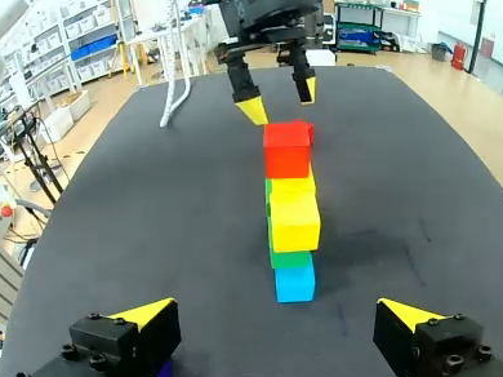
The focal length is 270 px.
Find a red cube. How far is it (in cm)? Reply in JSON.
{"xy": [285, 140], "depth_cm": 18.0}
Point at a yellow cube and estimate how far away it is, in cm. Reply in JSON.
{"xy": [294, 211], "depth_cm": 17.5}
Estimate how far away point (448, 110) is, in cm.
214.8
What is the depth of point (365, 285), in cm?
22.8
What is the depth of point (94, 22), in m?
2.587
